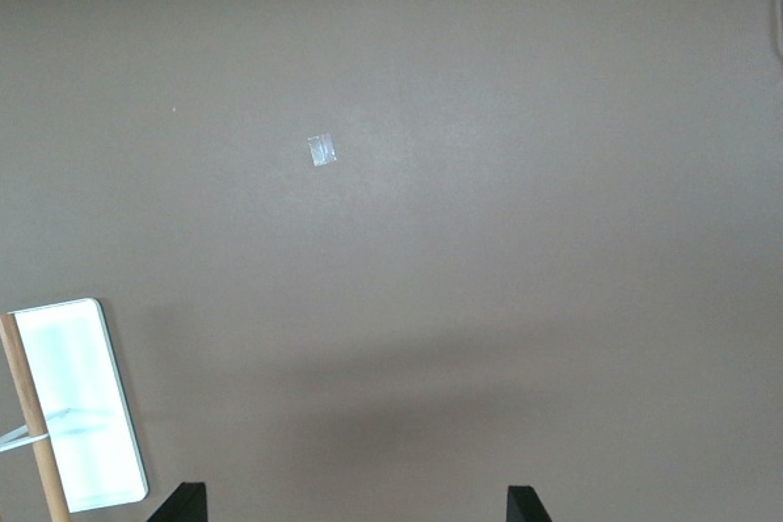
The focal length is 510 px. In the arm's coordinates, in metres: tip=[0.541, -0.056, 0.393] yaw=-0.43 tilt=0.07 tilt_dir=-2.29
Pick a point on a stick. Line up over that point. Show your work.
Stick: at (49, 475)
Going straight down, the gripper lands at: (389, 302)
Error right in the picture ~ -0.319 m
Error up in the picture ~ -0.139 m
Picture right, in the arm's axes = (cos(yaw), sin(yaw)) = (cos(-0.43), sin(-0.43)) = (0.909, -0.417)
Picture up, in the arm's axes = (-sin(yaw), cos(yaw)) = (0.417, 0.909)
Move = error right * picture right + error up * picture up = -0.319 * (0.909, -0.417) + (-0.139) * (0.417, 0.909) = (-0.348, 0.007) m
New position = tip + move = (0.541, -0.056) + (-0.348, 0.007) = (0.193, -0.049) m
Distance to move = sqrt((-0.348)**2 + 0.007**2) = 0.348 m
Lined up before the move (within 0.02 m)? 0.348 >= 0.02, so no
